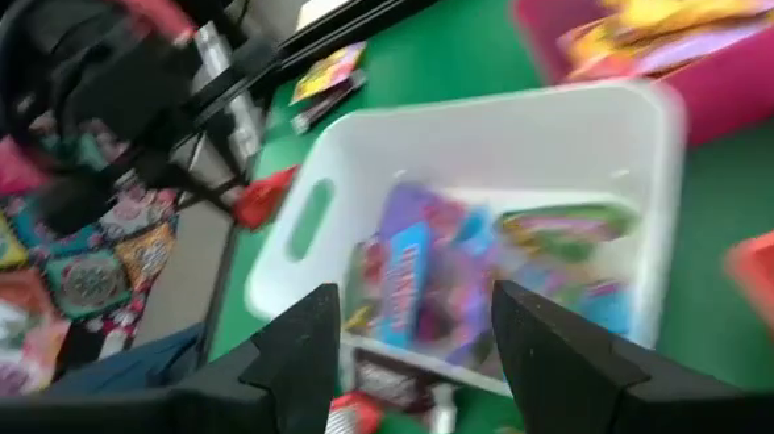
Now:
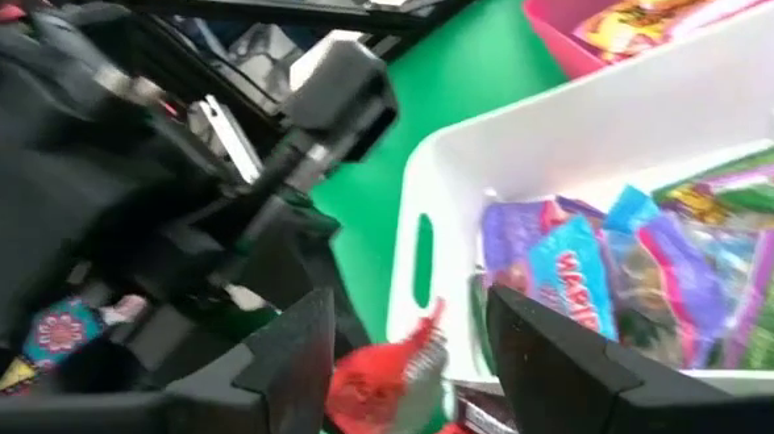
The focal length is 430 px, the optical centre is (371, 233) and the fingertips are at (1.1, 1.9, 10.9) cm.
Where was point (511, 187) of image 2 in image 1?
[418, 175]
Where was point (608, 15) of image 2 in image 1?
[595, 29]
